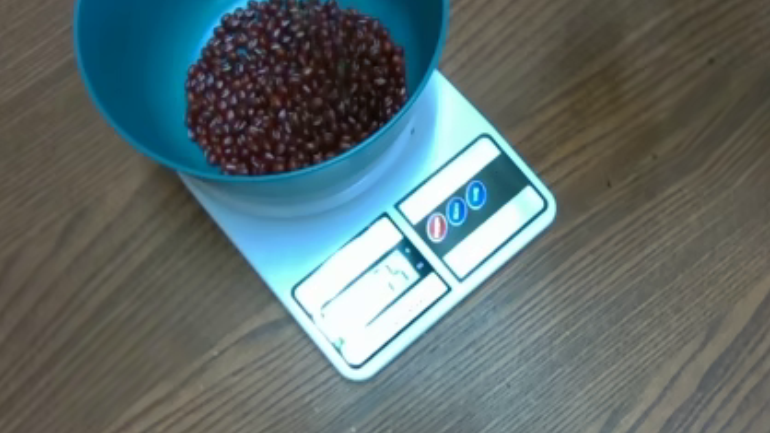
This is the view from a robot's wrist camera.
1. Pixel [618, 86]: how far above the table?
0.0 centimeters
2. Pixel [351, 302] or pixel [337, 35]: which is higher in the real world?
pixel [337, 35]
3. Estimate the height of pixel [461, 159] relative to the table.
2.2 centimeters
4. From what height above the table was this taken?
33.4 centimeters
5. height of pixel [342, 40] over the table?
4.7 centimeters
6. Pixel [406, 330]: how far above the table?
1.5 centimeters
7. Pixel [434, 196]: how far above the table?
2.2 centimeters
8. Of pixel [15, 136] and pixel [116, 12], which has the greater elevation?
pixel [116, 12]
